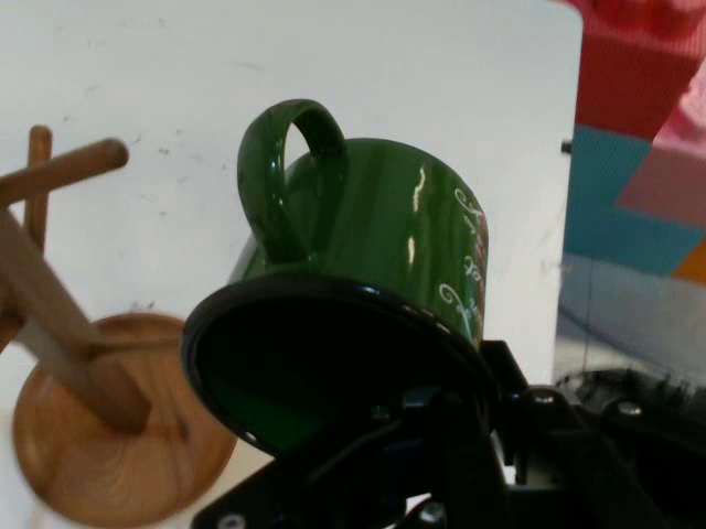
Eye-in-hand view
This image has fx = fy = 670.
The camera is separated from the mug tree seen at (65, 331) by 12.1 inches.
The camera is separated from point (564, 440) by 4.6 inches.
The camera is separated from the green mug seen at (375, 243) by 6.2 inches.
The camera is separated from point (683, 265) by 43.9 inches.
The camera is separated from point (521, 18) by 26.3 inches.
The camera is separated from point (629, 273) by 46.2 inches.
